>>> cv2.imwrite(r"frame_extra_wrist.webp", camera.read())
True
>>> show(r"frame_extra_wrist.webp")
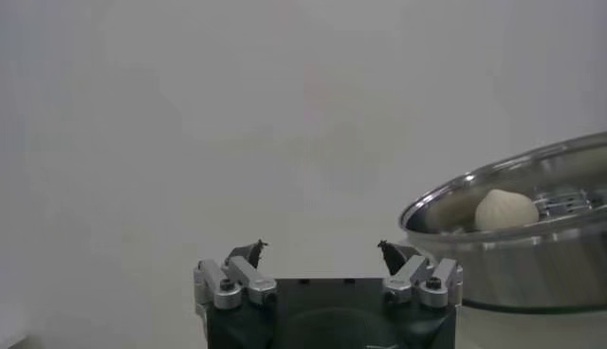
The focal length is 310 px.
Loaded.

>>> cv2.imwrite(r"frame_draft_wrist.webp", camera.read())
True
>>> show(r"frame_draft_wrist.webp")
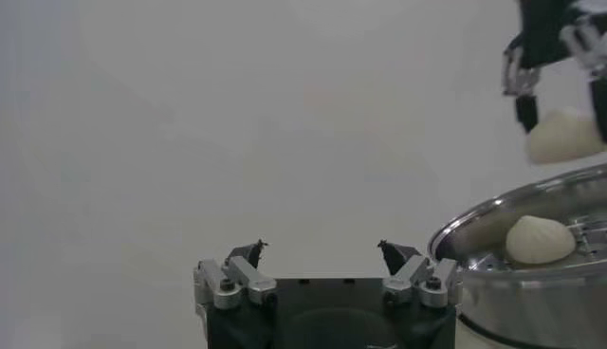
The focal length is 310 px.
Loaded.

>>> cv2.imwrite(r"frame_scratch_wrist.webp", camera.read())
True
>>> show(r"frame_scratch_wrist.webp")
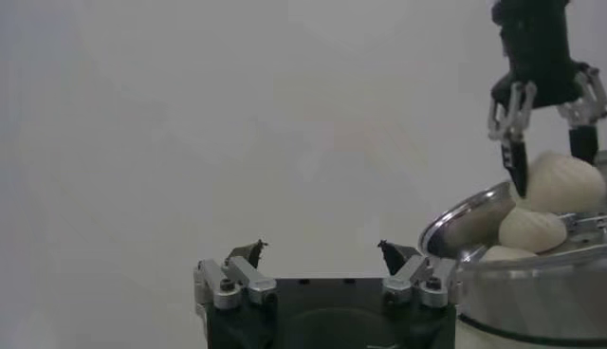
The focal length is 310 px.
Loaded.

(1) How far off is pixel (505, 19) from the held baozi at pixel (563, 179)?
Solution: approx. 15.6 cm
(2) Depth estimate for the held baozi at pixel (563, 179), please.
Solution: approx. 27.9 cm
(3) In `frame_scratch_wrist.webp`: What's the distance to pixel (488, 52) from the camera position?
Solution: approx. 64.4 cm
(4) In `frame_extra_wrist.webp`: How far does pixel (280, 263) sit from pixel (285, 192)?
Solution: approx. 14.2 cm
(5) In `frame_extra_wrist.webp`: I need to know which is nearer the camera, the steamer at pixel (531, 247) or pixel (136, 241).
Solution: the steamer at pixel (531, 247)
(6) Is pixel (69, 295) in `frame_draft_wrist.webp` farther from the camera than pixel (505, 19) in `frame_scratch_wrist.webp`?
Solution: yes
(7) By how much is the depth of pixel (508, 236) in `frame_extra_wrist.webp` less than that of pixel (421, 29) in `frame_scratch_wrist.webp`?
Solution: 37.9 cm
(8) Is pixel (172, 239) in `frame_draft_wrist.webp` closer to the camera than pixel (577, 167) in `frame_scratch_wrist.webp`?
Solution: no
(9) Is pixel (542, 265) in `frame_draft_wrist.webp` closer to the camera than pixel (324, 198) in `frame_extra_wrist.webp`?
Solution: yes
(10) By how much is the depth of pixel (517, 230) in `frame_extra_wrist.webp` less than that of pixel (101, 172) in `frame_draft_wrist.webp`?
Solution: 33.5 cm
